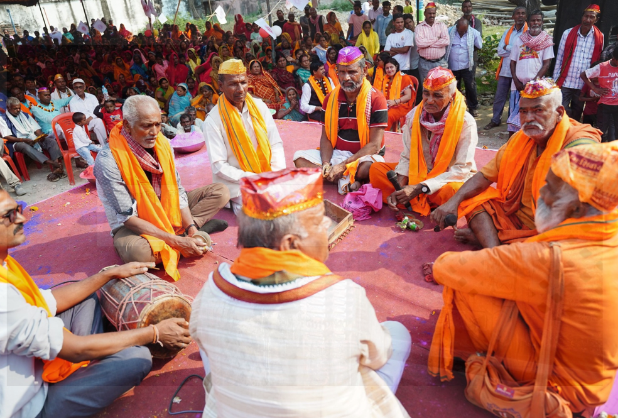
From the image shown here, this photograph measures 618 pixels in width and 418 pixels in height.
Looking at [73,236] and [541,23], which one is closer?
[73,236]

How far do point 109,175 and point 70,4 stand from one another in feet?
75.2

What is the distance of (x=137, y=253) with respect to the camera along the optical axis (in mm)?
3467

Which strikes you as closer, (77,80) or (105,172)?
(105,172)

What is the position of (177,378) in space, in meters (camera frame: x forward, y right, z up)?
(2.60, -0.82, -1.06)

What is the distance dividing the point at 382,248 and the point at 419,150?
114cm

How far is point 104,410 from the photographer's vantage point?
7.99ft

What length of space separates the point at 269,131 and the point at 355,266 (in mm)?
2056

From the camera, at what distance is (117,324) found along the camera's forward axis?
2647 millimetres

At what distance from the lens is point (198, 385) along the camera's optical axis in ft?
8.36

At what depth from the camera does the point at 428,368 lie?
2394 mm

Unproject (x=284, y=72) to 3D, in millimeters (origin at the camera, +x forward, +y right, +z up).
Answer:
(9266, -552, 3026)

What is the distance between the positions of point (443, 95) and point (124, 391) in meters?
3.47

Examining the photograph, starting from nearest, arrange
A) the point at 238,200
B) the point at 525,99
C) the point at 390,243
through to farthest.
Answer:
1. the point at 525,99
2. the point at 390,243
3. the point at 238,200

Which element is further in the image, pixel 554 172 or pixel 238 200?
pixel 238 200

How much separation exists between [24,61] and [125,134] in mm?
12354

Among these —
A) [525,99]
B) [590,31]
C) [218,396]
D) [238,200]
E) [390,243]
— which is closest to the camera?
[218,396]

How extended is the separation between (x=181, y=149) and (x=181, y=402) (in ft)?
16.0

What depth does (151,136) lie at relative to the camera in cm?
345

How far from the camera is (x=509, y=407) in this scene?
202 centimetres

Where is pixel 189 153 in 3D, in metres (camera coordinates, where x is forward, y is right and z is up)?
(6.74, -1.94, 0.90)

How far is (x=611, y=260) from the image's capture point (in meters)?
1.73

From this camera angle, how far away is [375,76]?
289 inches
